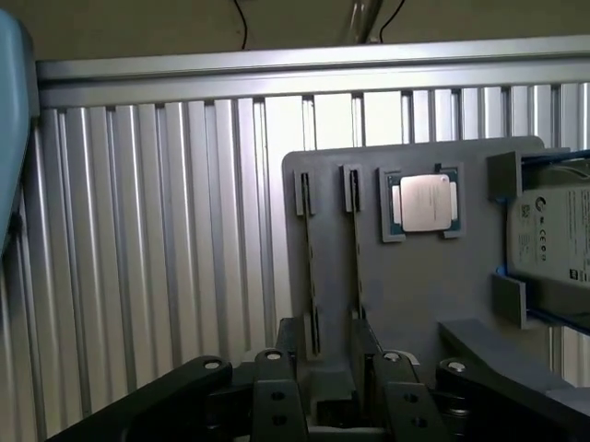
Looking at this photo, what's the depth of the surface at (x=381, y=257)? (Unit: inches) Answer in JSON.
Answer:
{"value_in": 11.3}
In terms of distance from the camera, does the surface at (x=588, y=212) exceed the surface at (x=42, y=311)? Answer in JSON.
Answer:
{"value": false}
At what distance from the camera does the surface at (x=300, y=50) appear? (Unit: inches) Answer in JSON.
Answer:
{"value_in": 11.3}
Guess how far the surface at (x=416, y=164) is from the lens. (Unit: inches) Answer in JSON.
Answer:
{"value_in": 11.2}
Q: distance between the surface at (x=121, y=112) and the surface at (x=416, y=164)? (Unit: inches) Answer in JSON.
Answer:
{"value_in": 9.4}
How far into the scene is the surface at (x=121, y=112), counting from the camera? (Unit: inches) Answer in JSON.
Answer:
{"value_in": 11.5}
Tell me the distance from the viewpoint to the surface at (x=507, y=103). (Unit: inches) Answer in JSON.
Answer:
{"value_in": 11.6}
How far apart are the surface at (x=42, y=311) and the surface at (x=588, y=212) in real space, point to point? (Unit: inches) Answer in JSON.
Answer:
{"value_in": 15.6}
